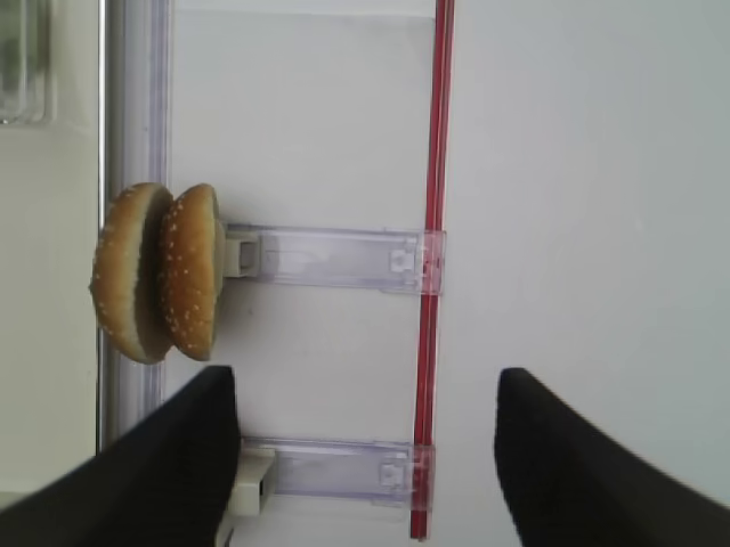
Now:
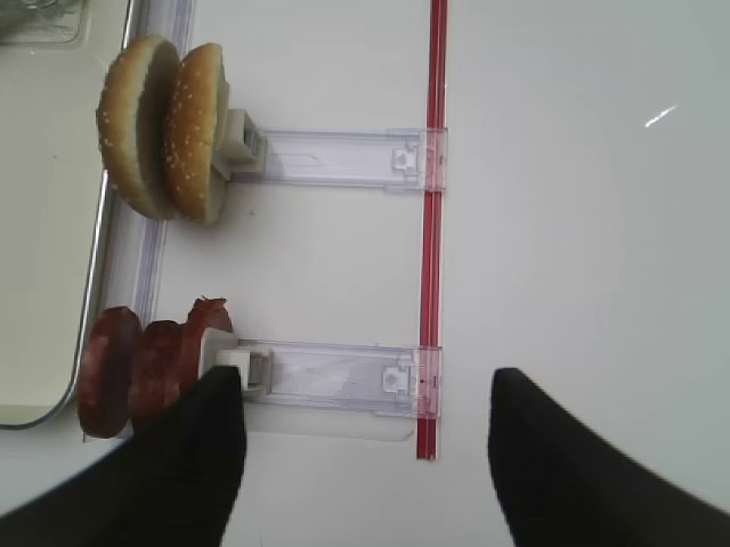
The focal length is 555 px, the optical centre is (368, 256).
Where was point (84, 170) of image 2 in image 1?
[75, 267]
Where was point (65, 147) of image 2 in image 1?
[51, 242]
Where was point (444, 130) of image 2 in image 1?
[442, 233]
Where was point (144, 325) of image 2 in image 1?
hidden
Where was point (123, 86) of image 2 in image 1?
[117, 276]
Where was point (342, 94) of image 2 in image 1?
[339, 185]
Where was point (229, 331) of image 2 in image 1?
[237, 447]
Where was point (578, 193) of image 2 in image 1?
[573, 297]
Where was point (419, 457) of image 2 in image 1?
[412, 537]
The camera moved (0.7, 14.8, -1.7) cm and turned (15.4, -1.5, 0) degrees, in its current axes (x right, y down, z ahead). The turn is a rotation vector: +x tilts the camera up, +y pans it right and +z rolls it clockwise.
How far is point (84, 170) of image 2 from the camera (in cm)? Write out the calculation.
Match in image 1: (75, 267)
Lens distortion: small
With the camera's turn undone = (75, 267) rotated by (-15.4, 1.5, 0) degrees = (81, 420)
Shift in y = 420 - 170 = 250 px
Pixels from centre = 420 - 256 = 164 px
Depth = (focal length * move down - pixels from centre * move ahead) / shift = (555 * 14.8 - 164 * (-1.7)) / 250 = (8214 - (-278.8)) / 250 = 8492.8 / 250 = 34.0 cm
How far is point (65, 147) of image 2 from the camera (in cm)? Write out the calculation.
Match in image 1: (51, 242)
Lens distortion: small
With the camera's turn undone = (51, 242) rotated by (-15.4, 1.5, 0) degrees = (61, 393)
Shift in y = 393 - 147 = 246 px
Pixels from centre = 393 - 256 = 137 px
Depth = (focal length * move down - pixels from centre * move ahead) / shift = (555 * 14.8 - 137 * (-1.7)) / 246 = (8214 - (-232.9)) / 246 = 8446.9 / 246 = 34.3 cm
